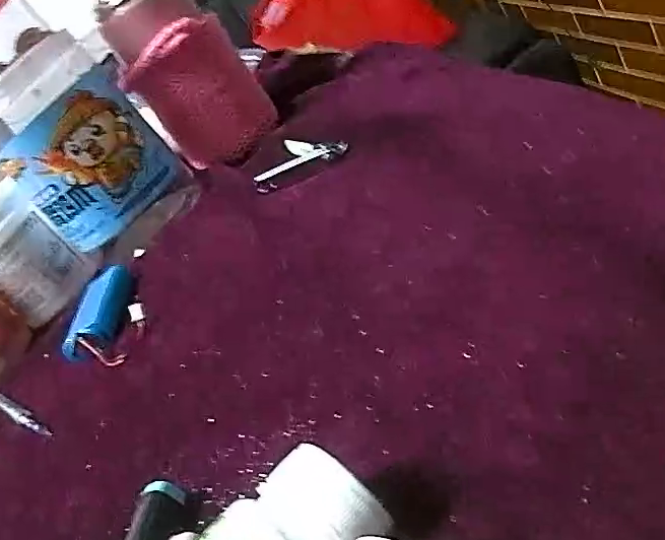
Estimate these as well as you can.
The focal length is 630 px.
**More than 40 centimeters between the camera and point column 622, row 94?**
Yes

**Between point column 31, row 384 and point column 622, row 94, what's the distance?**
~97.2 centimeters

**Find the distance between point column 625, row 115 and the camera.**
~21.3 centimeters

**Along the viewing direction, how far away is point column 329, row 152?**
~34.0 centimeters

